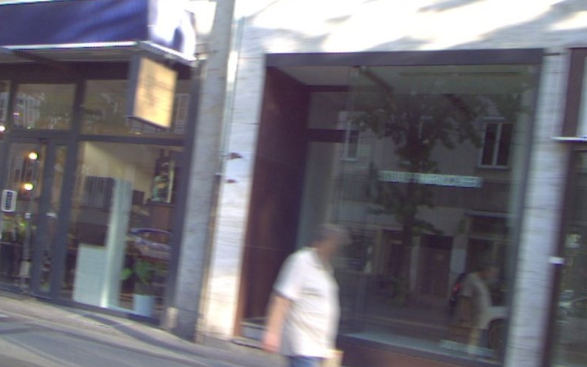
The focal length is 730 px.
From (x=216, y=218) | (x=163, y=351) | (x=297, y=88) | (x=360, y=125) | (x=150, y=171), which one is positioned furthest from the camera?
(x=150, y=171)

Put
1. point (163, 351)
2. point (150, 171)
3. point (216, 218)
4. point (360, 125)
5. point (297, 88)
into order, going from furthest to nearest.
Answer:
1. point (150, 171)
2. point (360, 125)
3. point (297, 88)
4. point (216, 218)
5. point (163, 351)

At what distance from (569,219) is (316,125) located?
4.19 metres

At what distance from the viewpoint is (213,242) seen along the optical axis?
9059 mm

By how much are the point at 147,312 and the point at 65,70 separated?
12.1 ft

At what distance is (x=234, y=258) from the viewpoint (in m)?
8.95

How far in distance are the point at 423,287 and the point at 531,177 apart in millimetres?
2628

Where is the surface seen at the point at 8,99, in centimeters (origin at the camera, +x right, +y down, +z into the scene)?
(-454, -130, 1143)

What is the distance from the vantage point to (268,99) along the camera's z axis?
30.2 feet

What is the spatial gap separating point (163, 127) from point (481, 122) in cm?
533

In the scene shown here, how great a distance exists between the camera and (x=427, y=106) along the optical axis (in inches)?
443

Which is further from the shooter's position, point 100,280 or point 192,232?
point 100,280

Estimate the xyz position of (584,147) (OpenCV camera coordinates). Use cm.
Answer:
(273, -31, 733)

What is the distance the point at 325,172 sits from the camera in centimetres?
1101

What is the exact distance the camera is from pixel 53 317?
9.78 metres

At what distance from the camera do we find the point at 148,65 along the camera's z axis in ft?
28.5

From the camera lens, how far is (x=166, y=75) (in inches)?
354

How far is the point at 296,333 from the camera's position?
520cm

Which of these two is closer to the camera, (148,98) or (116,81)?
(148,98)

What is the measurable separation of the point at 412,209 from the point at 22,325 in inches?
314

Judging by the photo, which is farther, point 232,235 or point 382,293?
point 382,293

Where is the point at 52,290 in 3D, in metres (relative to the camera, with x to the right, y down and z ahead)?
(-3.59, 1.52, 10.53)

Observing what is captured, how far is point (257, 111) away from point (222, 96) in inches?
27.3
